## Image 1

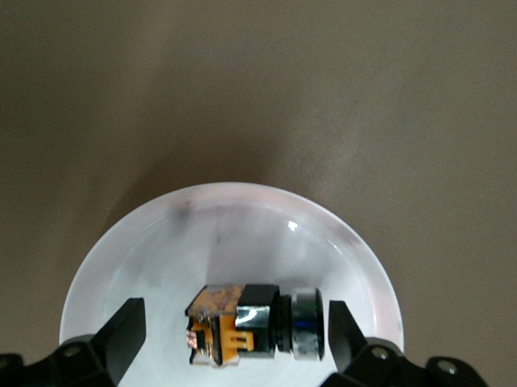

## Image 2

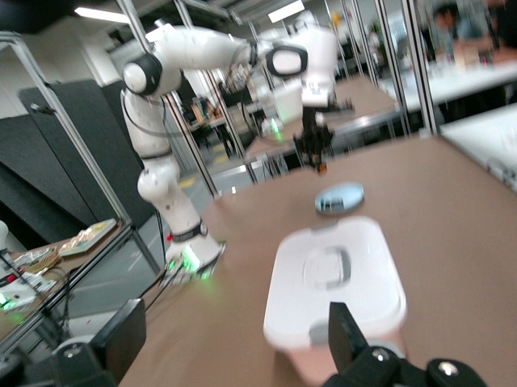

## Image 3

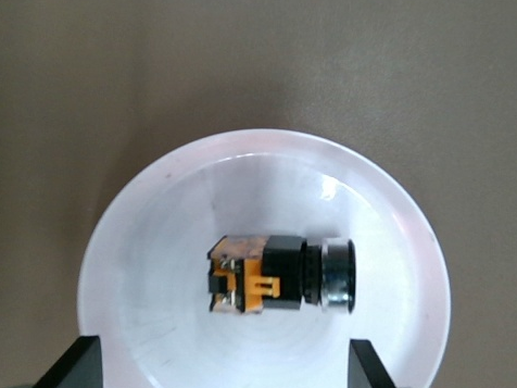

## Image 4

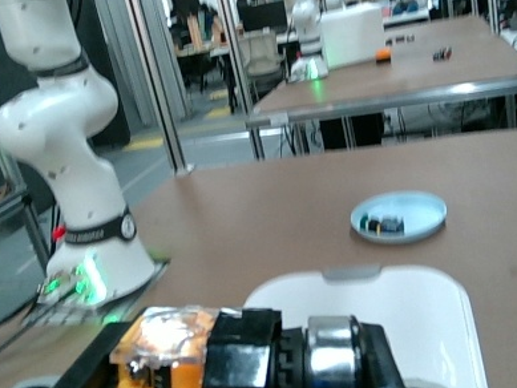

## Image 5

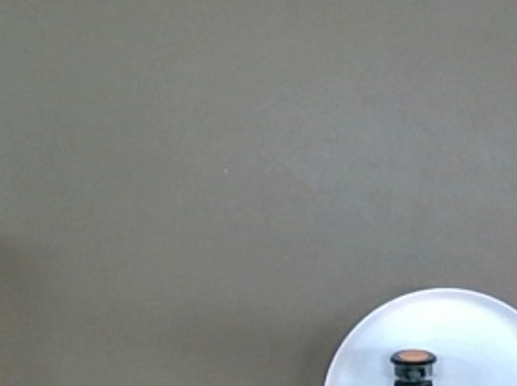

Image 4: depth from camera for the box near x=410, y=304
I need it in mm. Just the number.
521
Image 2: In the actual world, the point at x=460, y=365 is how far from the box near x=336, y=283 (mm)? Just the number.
479
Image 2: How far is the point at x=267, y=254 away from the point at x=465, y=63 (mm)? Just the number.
2450
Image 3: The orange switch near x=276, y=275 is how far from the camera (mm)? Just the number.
187
